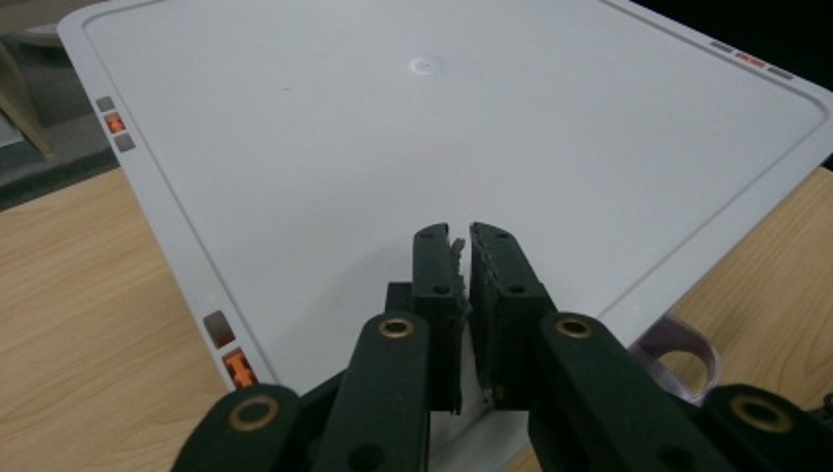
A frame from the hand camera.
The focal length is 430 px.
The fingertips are 173 mm off the table.
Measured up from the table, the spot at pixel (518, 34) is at 170 mm.
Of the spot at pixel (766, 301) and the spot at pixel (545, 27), the spot at pixel (545, 27) is higher.
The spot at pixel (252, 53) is 169 mm above the table.
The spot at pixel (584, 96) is 169 mm above the table.
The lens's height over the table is 266 mm.
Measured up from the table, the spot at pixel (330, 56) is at 169 mm.
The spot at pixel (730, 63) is 170 mm above the table.
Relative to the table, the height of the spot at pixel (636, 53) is 170 mm.
